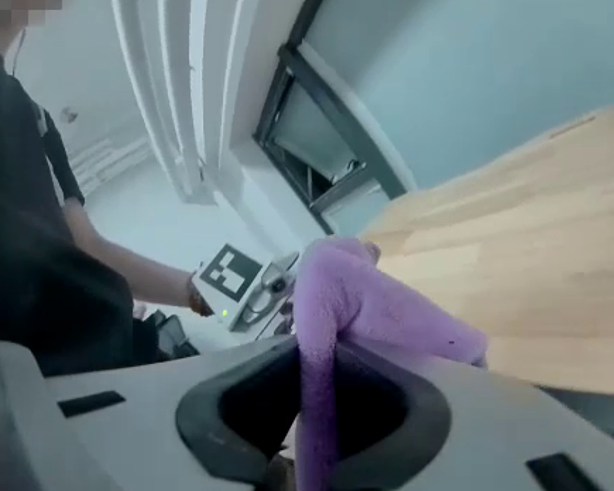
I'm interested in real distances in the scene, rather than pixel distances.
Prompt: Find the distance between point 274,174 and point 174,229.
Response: 1.34 meters

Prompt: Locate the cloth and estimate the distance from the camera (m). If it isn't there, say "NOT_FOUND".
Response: 360,306, 0.10 meters

